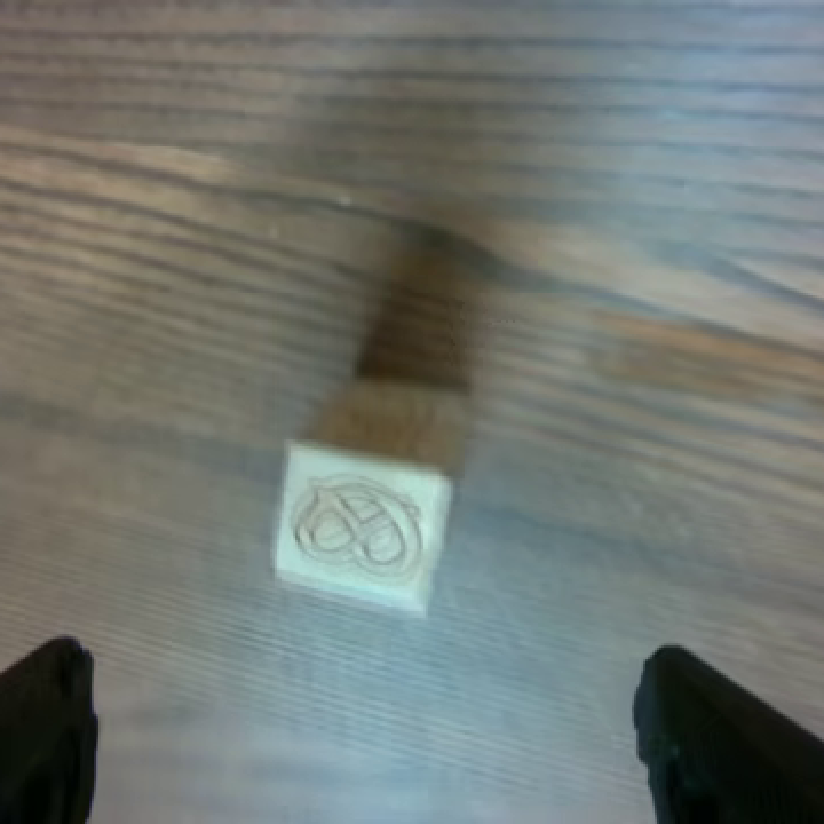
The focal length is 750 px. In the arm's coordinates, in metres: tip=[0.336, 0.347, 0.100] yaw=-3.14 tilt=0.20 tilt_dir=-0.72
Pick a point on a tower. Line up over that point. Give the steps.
Tower: at (362, 527)
Where the gripper would land: (418, 541)
Error right in the picture ≈ -0.010 m
Error up in the picture ≈ 0.002 m
Picture right, in the arm's axes = (cos(yaw), sin(yaw)) = (cos(-3.14), sin(-3.14)) = (-1.000, -0.002)
Picture up, in the arm's axes = (-sin(yaw), cos(yaw)) = (0.002, -1.000)
Move = error right * picture right + error up * picture up = -0.010 * (-1.000, -0.002) + 0.002 * (0.002, -1.000) = (0.010, -0.002) m
Target = tip + move = (0.336, 0.347) + (0.010, -0.002) = (0.346, 0.345) m
Distance to move = sqrt(0.010^2 + (-0.002)^2) = 0.010 m
Lined up before moving (within 0.02 m)? 0.010 < 0.02, so yes
